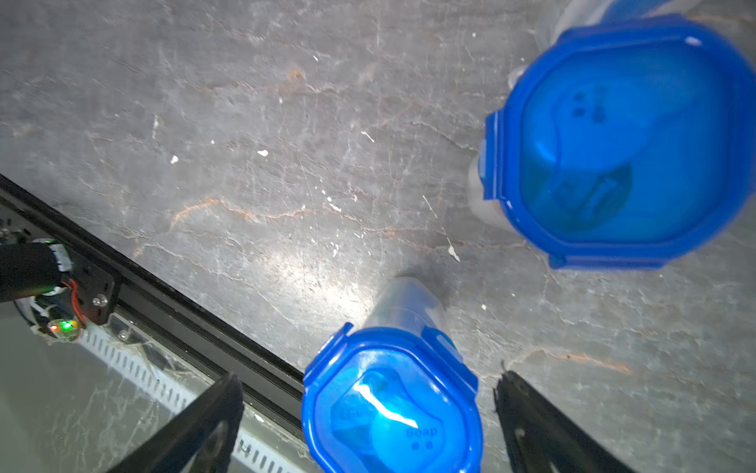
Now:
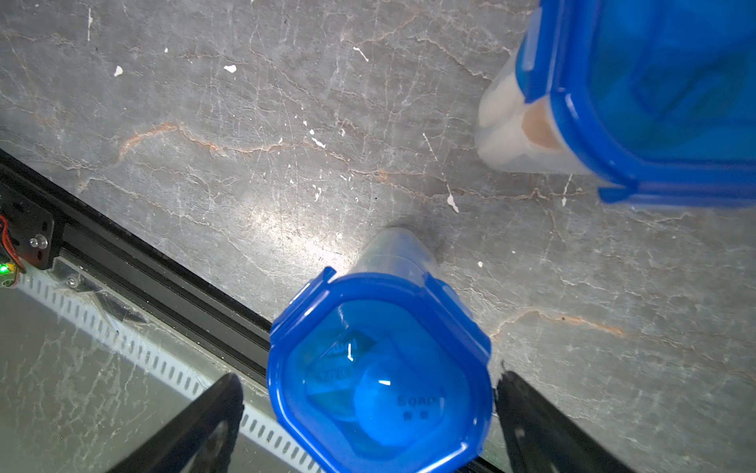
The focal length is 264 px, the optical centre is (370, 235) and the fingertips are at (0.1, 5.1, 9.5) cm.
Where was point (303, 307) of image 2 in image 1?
[329, 357]
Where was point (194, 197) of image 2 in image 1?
[231, 257]
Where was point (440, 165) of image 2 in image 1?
[439, 221]
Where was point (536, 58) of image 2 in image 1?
[486, 171]
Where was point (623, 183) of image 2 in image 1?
[557, 258]
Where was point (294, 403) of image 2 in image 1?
[323, 438]
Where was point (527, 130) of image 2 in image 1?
[494, 209]
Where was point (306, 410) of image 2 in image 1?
[334, 444]
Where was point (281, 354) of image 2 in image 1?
[311, 396]
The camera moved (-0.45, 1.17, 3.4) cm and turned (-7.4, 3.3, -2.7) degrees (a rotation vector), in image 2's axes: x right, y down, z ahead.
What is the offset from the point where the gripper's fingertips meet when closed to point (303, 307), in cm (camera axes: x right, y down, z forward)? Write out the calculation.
Same point in image 1: (329, 357)
Lens distortion: small, but non-square pixels can throw off triangulation
Depth ≈ 9.1 cm
Right of the camera ≈ -2.3 cm
Down from the camera ≈ 2.3 cm
From the fingertips = (right, down, depth) - fingertips = (-2.3, 2.3, 9.1) - (0.1, 5.1, 9.5) = (-2.4, -2.8, -0.4) cm
Between the fingers? no
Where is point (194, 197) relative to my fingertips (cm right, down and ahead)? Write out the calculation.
Same point in image 1: (231, 257)
Lens distortion: small, but non-square pixels can throw off triangulation
Depth ≈ 26.1 cm
Right of the camera ≈ -17.4 cm
Down from the camera ≈ -3.5 cm
From the fingertips = (right, down, depth) - fingertips = (-17.4, -3.5, 26.1) - (0.1, 5.1, 9.5) = (-17.5, -8.6, 16.6) cm
Between the fingers? no
